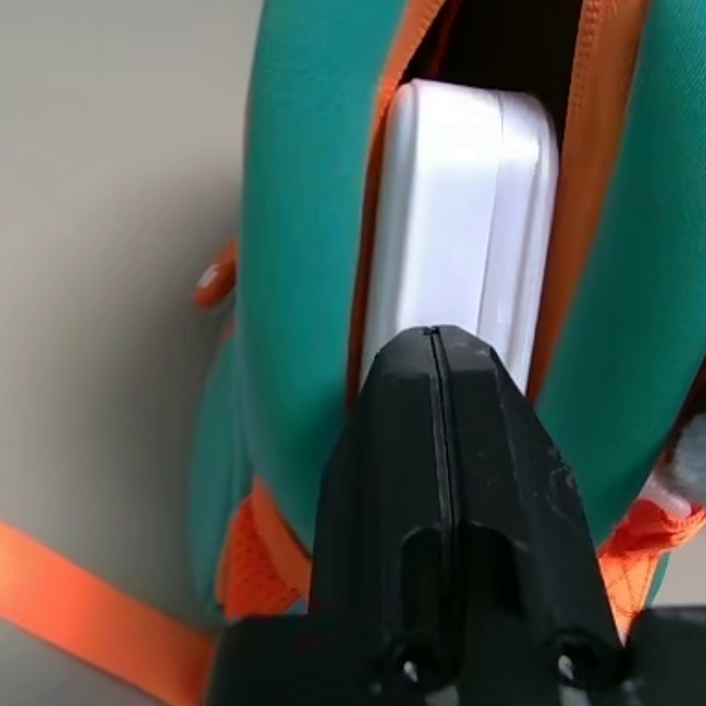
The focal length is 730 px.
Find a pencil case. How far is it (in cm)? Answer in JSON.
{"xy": [458, 231], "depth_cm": 11.3}
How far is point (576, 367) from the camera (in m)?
0.12
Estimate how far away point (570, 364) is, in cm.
12.1
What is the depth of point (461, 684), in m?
0.06
